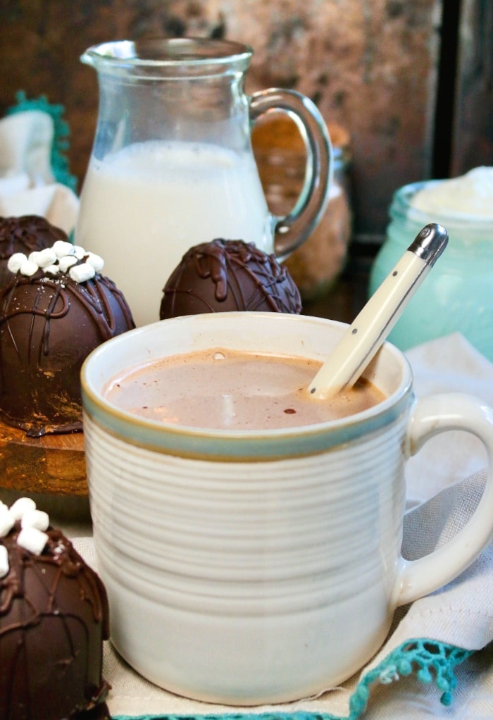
Camera-wise, the glass pitcher at x=185, y=161 or the blurred background jar at x=286, y=192, which is closer?
A: the blurred background jar
B: the glass pitcher
B
Give me the range from the camera to the milk in pitcher at x=167, y=213.
A: 139.4 centimeters
B: 95.1 centimeters
C: 64.9 centimeters
D: 44.3 centimeters
C
Quick one: depth of the chocolate sphere at x=228, y=282?
A: 58.1 centimeters
B: 116.8 centimeters
C: 235.0 centimeters
A
What depth would a depth sensor at the camera report for the ivory handled spoon?
A: 29.7 centimeters
B: 10.2 centimeters
C: 17.4 centimeters
D: 50.7 centimeters
D
